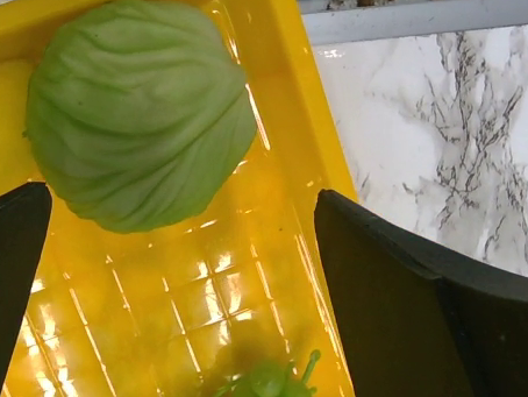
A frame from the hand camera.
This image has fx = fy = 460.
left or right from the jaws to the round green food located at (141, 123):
left
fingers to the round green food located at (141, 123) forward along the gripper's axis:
2.5 centimetres
